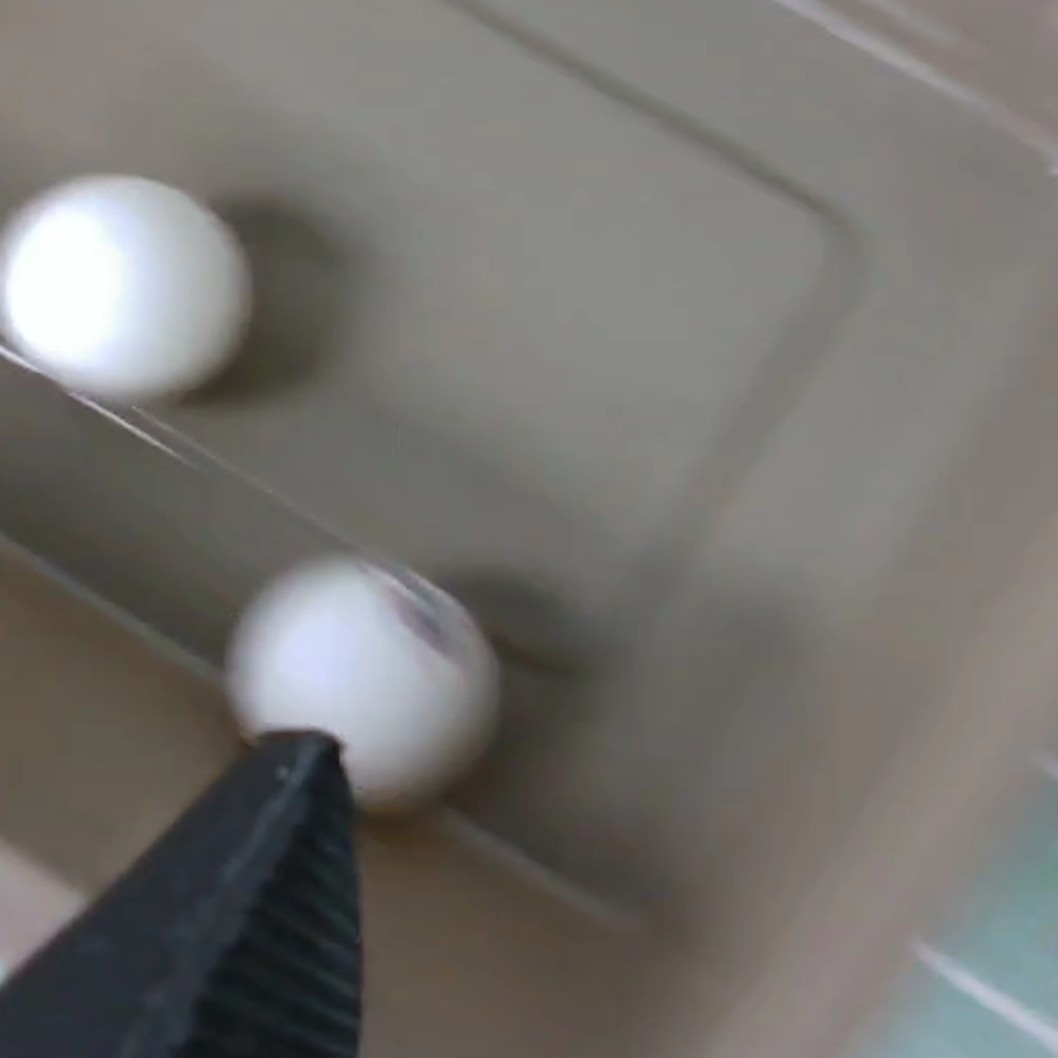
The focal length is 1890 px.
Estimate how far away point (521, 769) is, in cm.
32.7
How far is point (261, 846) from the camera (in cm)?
9.8
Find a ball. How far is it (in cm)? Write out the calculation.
Location: (119, 290)
Endpoints: (120, 178), (120, 400)
Apparent size = 400 - 178 = 222 px
Actual size ≈ 3.8 cm
Distance from the camera = focal length * actual size / apparent size = 1890 * 3.8 / 222 = 32.4 cm
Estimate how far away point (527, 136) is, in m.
0.34
